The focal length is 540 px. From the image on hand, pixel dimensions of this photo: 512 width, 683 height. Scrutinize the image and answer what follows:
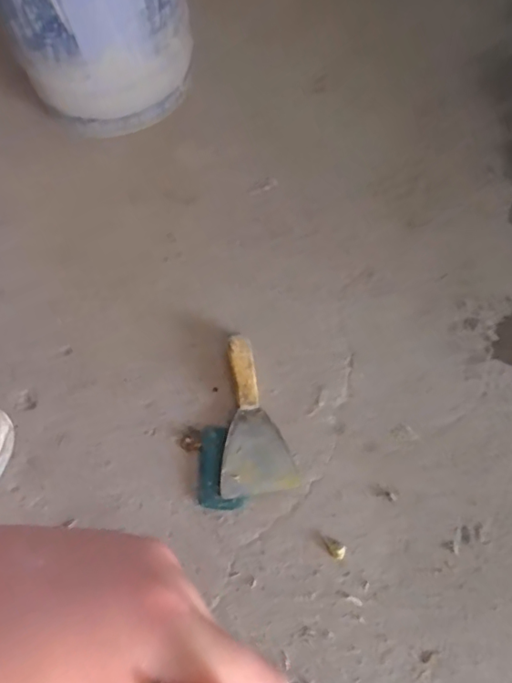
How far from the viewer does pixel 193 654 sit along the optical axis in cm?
12.6

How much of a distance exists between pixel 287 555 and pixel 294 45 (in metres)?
0.819

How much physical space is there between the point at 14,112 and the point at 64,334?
405mm

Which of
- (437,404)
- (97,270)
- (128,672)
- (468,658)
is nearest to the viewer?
(128,672)

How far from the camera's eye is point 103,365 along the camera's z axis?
0.715 m

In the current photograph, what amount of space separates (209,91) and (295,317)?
427 mm

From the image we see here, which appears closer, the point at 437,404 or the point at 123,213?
the point at 437,404

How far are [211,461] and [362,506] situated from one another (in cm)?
18.8

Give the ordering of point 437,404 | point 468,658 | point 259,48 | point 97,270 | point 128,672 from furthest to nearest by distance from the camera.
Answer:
point 259,48, point 97,270, point 437,404, point 468,658, point 128,672

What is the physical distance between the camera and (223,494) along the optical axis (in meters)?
0.641

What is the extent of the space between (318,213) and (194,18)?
18.46 inches

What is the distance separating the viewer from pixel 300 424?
676 mm

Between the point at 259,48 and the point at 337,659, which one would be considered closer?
the point at 337,659

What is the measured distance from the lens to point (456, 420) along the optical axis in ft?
2.209

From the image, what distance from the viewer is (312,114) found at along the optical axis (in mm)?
872

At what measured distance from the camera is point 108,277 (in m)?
0.763

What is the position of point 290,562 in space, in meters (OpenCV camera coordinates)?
(0.039, 0.255, 0.621)

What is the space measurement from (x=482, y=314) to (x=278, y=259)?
11.27 inches

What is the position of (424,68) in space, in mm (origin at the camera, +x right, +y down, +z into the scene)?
(283, -459, 907)

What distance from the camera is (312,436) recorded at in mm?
672

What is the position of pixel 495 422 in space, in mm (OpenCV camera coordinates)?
(298, 100, 671)

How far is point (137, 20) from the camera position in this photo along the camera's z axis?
0.702m

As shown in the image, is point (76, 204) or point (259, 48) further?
point (259, 48)
